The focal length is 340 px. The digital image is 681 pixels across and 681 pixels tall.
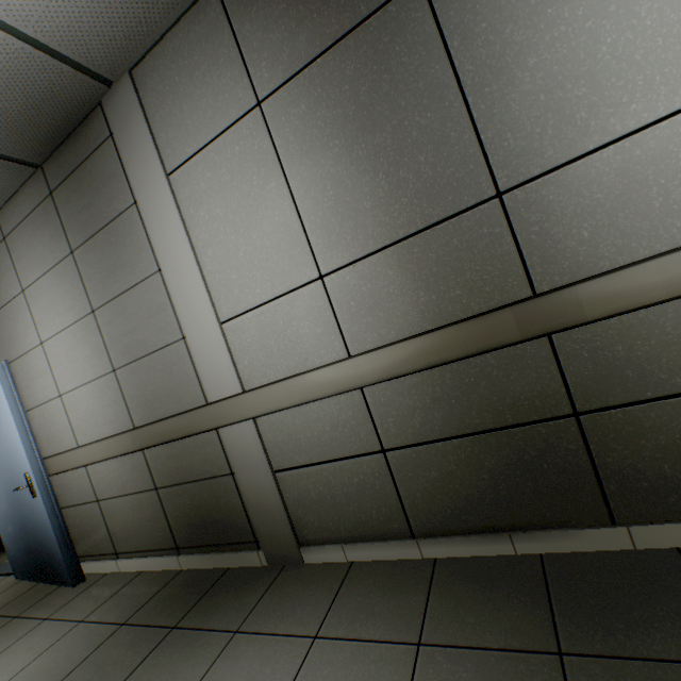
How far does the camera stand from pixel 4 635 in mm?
2578

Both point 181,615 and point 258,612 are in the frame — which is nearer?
point 258,612

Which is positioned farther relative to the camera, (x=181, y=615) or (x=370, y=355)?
(x=181, y=615)

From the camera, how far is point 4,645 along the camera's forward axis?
2.45 metres

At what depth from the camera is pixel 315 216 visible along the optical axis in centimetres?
181

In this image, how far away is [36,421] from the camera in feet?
10.5

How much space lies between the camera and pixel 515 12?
4.45 feet

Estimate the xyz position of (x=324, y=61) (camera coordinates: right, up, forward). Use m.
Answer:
(-0.08, 1.38, 1.68)

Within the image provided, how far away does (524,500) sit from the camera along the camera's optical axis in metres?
1.60

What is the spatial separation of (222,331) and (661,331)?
216 centimetres

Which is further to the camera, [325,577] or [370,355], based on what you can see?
[325,577]

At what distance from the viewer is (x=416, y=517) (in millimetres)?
1827

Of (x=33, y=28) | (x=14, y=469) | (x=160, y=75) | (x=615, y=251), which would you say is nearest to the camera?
(x=615, y=251)

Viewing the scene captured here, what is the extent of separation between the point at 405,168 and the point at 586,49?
76 cm

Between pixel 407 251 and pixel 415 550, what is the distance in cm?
158

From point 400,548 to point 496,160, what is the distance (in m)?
1.98

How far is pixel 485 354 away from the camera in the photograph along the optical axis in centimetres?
158

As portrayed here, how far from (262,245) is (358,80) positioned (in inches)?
37.0

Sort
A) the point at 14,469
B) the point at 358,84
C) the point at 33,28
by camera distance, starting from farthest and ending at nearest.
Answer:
the point at 14,469 → the point at 33,28 → the point at 358,84

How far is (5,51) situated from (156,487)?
2828 mm

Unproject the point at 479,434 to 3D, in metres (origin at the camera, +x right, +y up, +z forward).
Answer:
(0.67, -0.45, 1.64)

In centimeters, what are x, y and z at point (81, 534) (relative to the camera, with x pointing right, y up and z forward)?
(-241, -181, 317)

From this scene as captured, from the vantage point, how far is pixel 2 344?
10.7 feet
